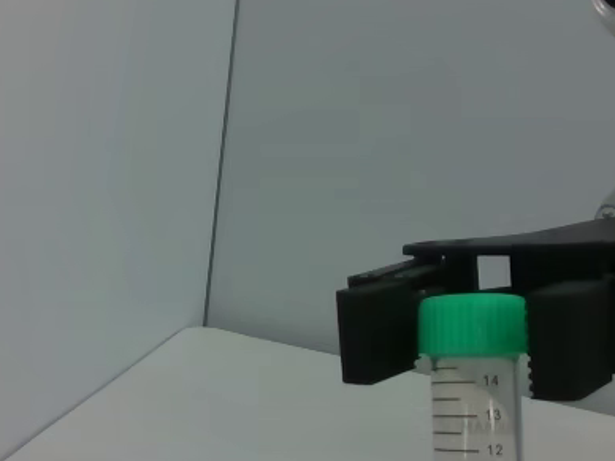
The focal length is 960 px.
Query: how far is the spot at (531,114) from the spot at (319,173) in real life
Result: Just about 179 mm.
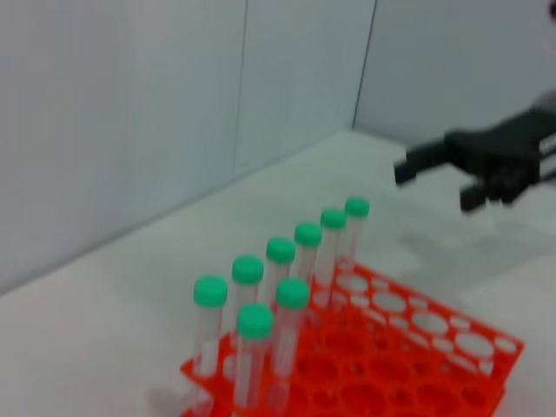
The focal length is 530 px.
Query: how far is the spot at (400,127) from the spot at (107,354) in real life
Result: Just about 722 mm.
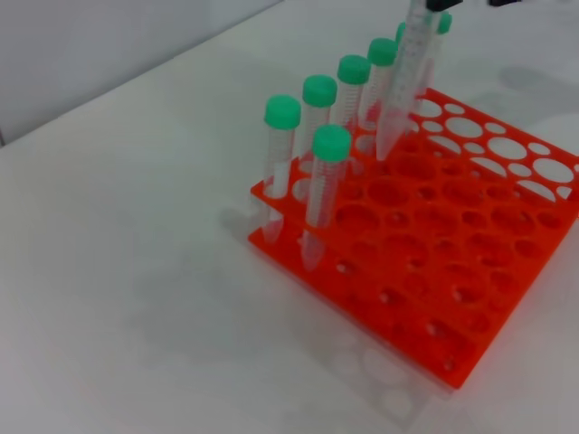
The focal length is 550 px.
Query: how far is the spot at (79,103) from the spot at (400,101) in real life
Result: Just about 292 mm.
